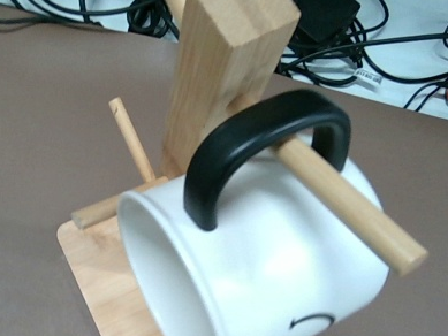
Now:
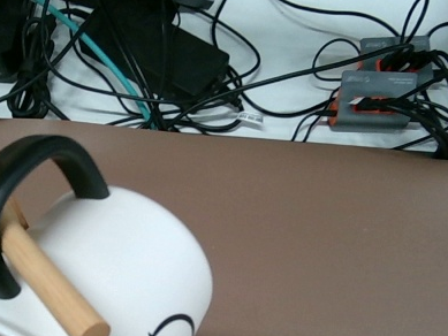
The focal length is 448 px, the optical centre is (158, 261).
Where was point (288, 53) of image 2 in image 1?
[418, 14]
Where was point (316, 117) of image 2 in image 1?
[435, 88]
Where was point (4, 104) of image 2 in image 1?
[122, 16]
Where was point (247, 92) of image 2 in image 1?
[367, 49]
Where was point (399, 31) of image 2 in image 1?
out of view
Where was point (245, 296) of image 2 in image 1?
hidden
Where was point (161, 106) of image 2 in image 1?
hidden
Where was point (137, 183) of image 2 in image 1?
hidden
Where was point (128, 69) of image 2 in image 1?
hidden
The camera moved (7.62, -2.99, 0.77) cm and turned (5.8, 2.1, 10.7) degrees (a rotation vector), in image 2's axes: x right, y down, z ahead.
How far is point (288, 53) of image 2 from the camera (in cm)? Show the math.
Match in image 1: (418, 14)
Lens distortion: small
Without the rotation = (418, 14) rotated by (-5.8, -2.1, -10.7) degrees = (341, 35)
Disparity in x = 341 - 288 = 53 px
Pixels from centre = 341 - 158 = 183 px
Depth = (focal length · move right - pixels from centre · move ahead) / disparity = (448 · 7.62 - 183 · 0.77) / 53 = (3413.76 - 140.91) / 53 = 3272.85 / 53 = 61.8 cm
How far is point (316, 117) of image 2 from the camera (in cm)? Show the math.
Match in image 1: (435, 88)
Lens distortion: small
Without the rotation = (435, 88) rotated by (-5.8, -2.1, -10.7) degrees = (373, 97)
Disparity in x = 373 - 316 = 57 px
Pixels from centre = 373 - 158 = 215 px
Depth = (focal length · move right - pixels from centre · move ahead) / disparity = (448 · 7.62 - 215 · 0.77) / 57 = (3413.76 - 165.55) / 57 = 3248.21 / 57 = 57.0 cm
